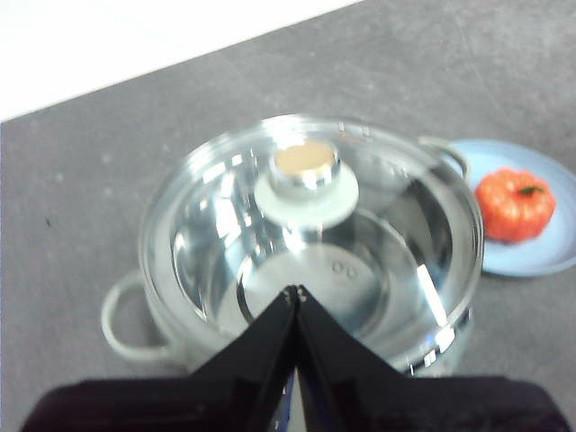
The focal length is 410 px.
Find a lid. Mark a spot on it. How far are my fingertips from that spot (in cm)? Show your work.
Where the fingertips would meet: pixel (294, 299), depth ≈ 13.3 cm
Lid: pixel (333, 206), depth ≈ 25.6 cm
Forward = object depth - fingertip depth = 25.6 - 13.3 = 12.3 cm
Right of the fingertips ≈ 2.4 cm
Down from the fingertips ≈ -3.3 cm
Distance = √(forward² + right² + down²) = √(12.3² + 2.4² + (-3.3)²) = 13.0 cm
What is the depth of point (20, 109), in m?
0.659
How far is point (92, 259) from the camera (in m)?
0.459
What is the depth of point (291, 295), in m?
0.121
